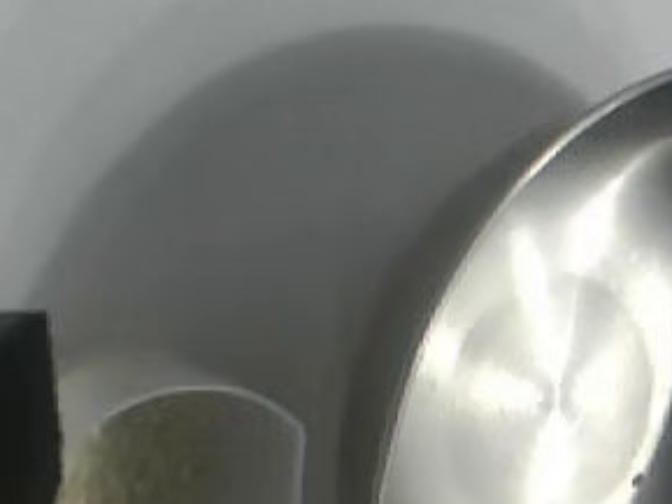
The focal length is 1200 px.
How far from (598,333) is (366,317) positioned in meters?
0.074

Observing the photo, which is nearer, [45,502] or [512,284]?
[45,502]

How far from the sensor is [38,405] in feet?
0.403

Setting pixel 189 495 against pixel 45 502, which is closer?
pixel 45 502

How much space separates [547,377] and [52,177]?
15.9cm

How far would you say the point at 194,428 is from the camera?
1.100ft

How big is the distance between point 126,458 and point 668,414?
169 mm

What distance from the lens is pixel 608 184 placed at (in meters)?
0.354

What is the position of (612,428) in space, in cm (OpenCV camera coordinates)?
(8.7, 5.6, 38.1)

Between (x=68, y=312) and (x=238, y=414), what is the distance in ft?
0.173

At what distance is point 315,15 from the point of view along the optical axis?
0.343 m

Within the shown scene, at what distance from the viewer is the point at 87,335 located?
13.12 inches

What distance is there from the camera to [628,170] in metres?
0.349

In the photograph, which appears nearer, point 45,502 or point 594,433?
point 45,502

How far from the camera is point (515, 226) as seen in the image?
14.12 inches

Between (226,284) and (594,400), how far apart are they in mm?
122

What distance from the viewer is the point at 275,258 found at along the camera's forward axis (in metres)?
0.350

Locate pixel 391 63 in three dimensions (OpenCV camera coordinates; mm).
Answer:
(16, -56, 354)

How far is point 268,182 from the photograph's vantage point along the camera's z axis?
346 millimetres

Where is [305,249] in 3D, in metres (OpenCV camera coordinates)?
(-0.009, -0.001, 0.353)

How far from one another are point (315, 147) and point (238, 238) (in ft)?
0.111
